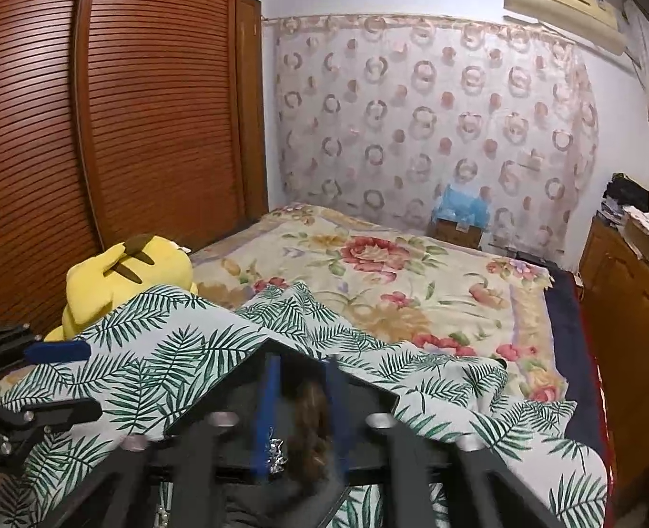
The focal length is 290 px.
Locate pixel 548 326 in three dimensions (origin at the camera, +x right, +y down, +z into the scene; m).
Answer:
(0.757, 0.186, 0.757)

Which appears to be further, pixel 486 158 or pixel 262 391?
pixel 486 158

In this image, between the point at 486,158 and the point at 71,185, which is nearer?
the point at 71,185

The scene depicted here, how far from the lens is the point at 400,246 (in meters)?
1.210

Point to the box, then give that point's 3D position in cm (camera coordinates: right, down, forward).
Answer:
(289, 509), at (-2.2, 17.5, 15.6)

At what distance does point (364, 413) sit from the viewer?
0.085 metres

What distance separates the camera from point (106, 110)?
62.5 centimetres

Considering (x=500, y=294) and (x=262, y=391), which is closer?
(x=262, y=391)

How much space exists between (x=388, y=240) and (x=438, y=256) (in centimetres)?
23.1

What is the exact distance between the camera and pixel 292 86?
1.911 meters

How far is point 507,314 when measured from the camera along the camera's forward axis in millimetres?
817

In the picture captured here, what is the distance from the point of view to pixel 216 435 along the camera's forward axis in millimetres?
66

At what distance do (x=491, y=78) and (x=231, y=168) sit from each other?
1.654 m

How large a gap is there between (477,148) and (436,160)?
297 mm

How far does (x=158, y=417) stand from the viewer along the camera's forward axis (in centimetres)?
22.5

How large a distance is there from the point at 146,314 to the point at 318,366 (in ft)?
0.945

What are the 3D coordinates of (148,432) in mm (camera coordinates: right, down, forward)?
(-165, 157, 207)

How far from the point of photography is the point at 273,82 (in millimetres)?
1951
